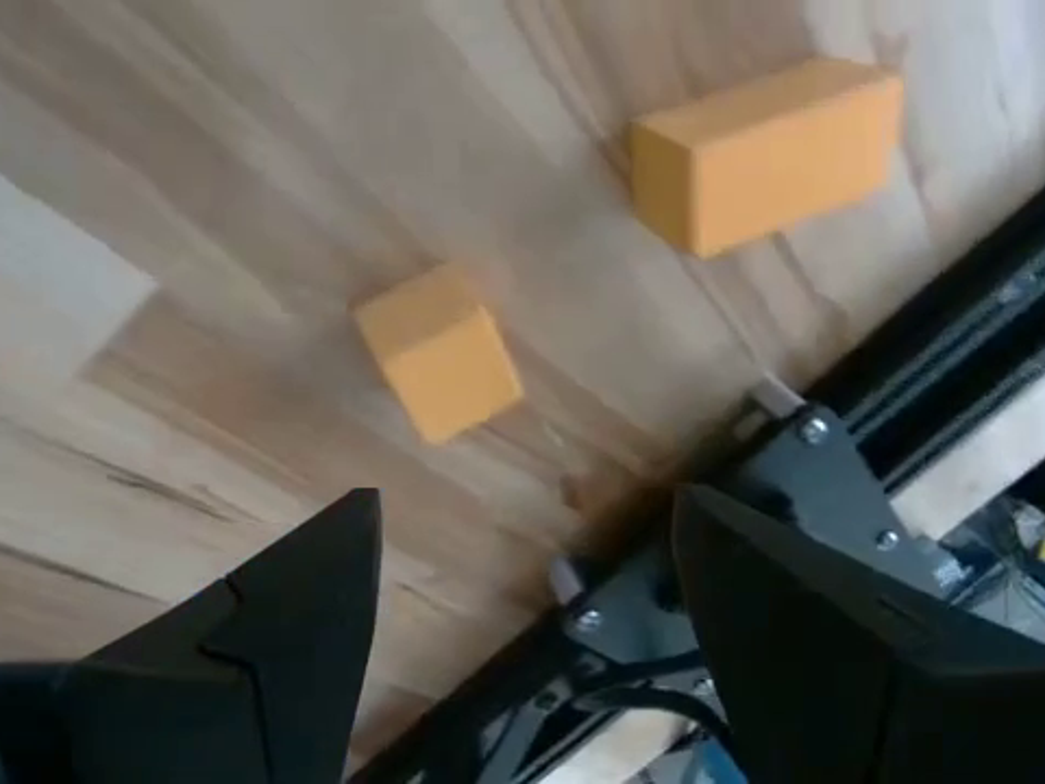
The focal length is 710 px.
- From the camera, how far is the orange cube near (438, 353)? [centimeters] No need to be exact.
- 17 centimeters
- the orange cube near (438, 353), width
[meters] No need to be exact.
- 0.03 meters
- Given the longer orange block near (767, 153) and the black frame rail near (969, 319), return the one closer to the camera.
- the longer orange block
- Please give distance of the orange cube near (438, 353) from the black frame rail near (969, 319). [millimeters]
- 209 millimeters
